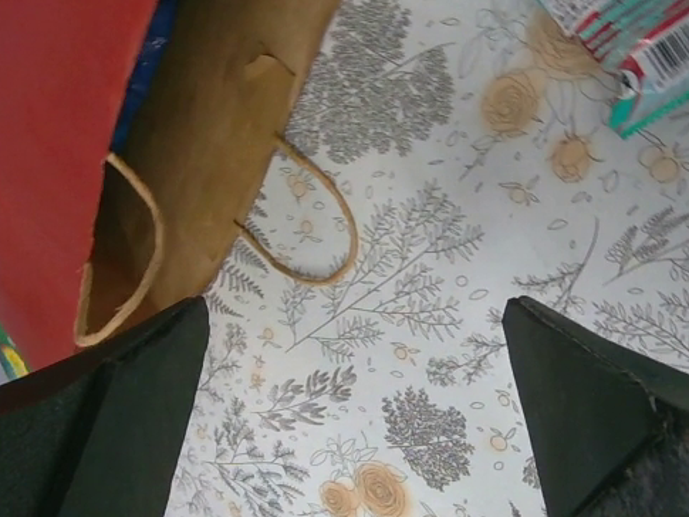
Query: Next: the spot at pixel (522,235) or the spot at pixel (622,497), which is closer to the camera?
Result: That's the spot at pixel (622,497).
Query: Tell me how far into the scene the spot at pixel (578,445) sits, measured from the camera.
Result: Looks like 10.2cm.
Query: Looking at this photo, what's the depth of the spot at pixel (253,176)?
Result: That's 36.7cm.
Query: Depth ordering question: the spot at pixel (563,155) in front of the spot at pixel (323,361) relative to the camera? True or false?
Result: True.
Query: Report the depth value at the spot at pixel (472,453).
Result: Estimated at 31.3cm.
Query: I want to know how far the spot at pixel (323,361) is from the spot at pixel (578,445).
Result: It comes to 27.2cm.
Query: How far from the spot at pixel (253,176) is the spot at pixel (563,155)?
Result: ~19.8cm
